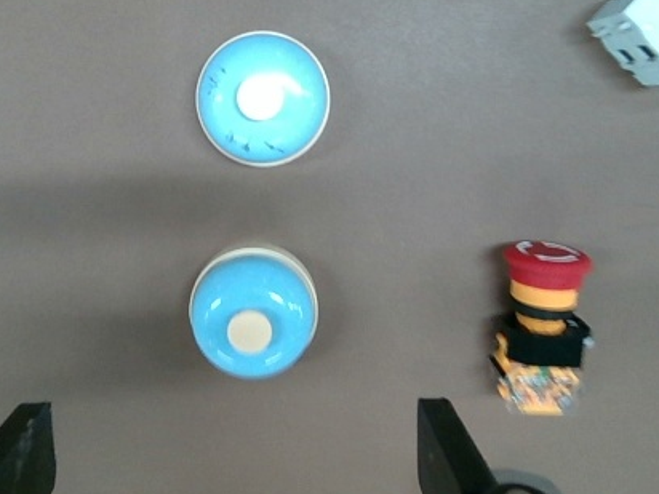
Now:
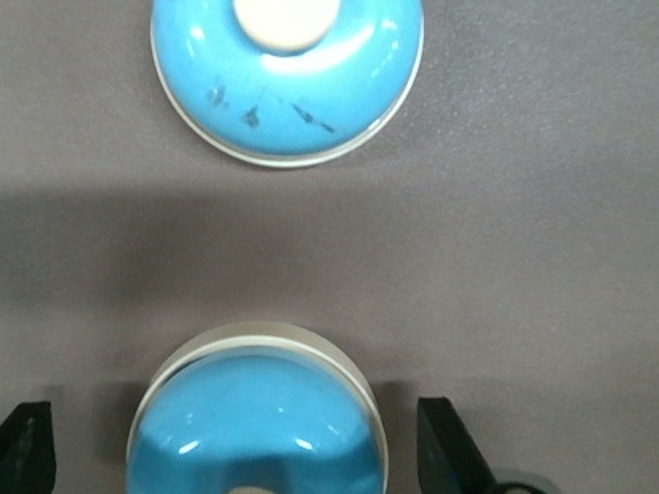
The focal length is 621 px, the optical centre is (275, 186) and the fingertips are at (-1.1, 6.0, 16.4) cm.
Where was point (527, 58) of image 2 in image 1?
[386, 106]
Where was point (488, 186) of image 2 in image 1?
[367, 172]
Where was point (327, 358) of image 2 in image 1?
[287, 259]
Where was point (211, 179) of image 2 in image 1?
[228, 172]
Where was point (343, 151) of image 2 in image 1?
[292, 158]
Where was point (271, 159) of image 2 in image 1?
[257, 163]
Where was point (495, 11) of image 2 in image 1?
[369, 83]
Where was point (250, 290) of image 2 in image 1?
[248, 227]
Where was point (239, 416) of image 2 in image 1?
[245, 285]
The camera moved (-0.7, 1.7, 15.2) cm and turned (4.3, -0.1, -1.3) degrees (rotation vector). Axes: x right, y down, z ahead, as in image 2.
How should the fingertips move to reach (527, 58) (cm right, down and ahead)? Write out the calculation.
In image 1: (386, 106)
Lens distortion: small
Corrected for the turn = (386, 106) rotated by (-4.3, 0.1, 1.3) degrees = (388, 156)
Shift in x = 388 - 527 = -139 px
Pixels from centre = 388 - 275 = 113 px
Depth = (focal length * move right - pixels from centre * move ahead) / shift = (621 * (-0.7) - 113 * 15.2) / (-139) = (-434.7 - 1717.6) / (-139) = -2152.3 / (-139) = 15.5 cm
Right of the camera = (x - centre x) * depth / focal length = (527 - 275) * 15.5 / 621 = 6.3 cm
Down from the camera = (y - centre y) * depth / focal length = (58 - 186) * 15.5 / 621 = -3.2 cm
Offset = (right, down, depth) - fingertips = (6.3, -3.2, 15.5) - (-1.1, 6.0, 16.4) = (7.4, -9.2, -0.9) cm
Between the fingers? no
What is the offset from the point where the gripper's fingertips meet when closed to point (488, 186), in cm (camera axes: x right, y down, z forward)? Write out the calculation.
In image 1: (367, 172)
Lens distortion: small
Corrected for the turn = (367, 172) rotated by (-4.3, 0.1, 1.3) degrees = (368, 221)
Shift in x = 368 - 488 = -120 px
Pixels from centre = 368 - 275 = 93 px
Depth = (focal length * move right - pixels from centre * move ahead) / shift = (621 * (-0.7) - 93 * 15.2) / (-120) = (-434.7 - 1413.6) / (-120) = -1848.3 / (-120) = 15.4 cm
Right of the camera = (x - centre x) * depth / focal length = (488 - 275) * 15.4 / 621 = 5.3 cm
Down from the camera = (y - centre y) * depth / focal length = (186 - 186) * 15.4 / 621 = 0.0 cm
Offset = (right, down, depth) - fingertips = (5.3, 0.0, 15.4) - (-1.1, 6.0, 16.4) = (6.4, -6.0, -1.0) cm
Between the fingers? no
